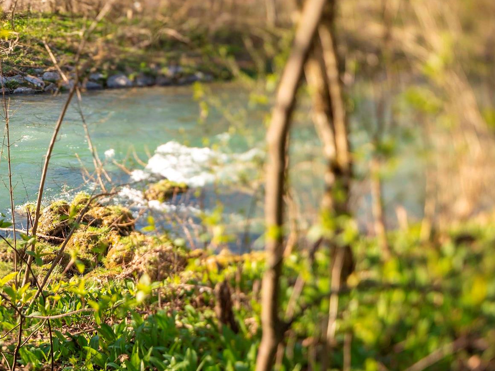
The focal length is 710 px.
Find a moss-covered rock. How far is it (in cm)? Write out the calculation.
Position in the image: (145, 256)
Endpoints: (107, 254), (185, 258)
Span in pixels = sqrt((185 - 107)**2 + (258 - 254)**2) = 78 px
Actual span ~ 40.7 cm
Depth = focal length * actual span / span in pixels = 710 * 40.7 / 78 = 370.5 cm
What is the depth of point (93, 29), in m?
3.693
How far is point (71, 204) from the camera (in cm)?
361.9
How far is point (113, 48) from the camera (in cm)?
378.7
